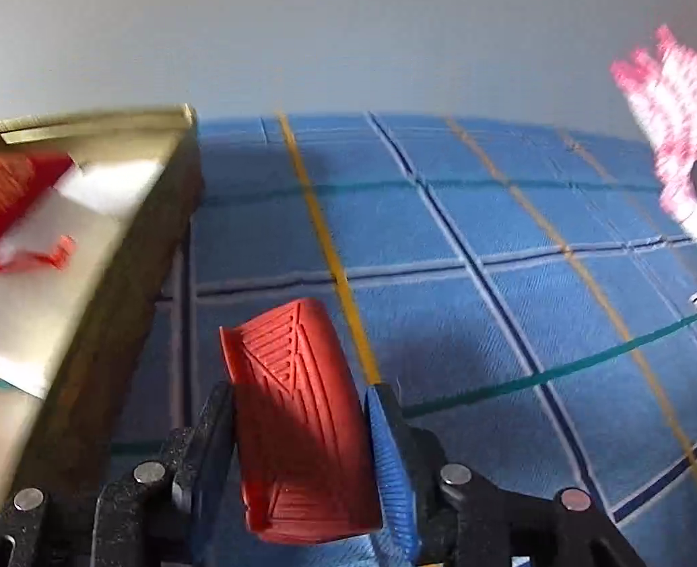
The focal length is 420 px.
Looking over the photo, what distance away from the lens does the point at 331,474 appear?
9.6cm

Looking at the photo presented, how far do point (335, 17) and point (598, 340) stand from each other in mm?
302

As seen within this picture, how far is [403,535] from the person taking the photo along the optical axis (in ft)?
0.234

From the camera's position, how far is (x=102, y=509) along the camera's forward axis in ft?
0.190

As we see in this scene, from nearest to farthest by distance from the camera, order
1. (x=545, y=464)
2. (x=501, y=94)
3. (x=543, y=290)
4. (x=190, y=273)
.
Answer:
(x=545, y=464)
(x=190, y=273)
(x=543, y=290)
(x=501, y=94)

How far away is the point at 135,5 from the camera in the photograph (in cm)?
23.2

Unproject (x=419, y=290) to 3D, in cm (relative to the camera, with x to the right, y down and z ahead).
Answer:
(3.6, 0.3, 20.8)

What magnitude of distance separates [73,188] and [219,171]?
10.3 centimetres

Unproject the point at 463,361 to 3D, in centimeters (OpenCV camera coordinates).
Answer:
(5.2, 3.5, 18.0)

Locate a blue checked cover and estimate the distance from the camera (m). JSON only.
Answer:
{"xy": [530, 295], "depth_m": 0.216}

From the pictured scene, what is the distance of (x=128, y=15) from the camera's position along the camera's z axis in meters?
0.237

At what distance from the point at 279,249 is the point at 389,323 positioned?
7.1 cm

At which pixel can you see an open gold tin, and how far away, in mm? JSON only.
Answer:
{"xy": [132, 295], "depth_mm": 153}

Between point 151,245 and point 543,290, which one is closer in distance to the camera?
point 151,245

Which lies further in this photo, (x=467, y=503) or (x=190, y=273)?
(x=190, y=273)

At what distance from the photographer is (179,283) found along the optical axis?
0.191 m

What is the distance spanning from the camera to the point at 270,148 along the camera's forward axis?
0.952ft

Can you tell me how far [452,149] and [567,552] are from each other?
0.317 metres

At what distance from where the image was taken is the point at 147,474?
0.070 m
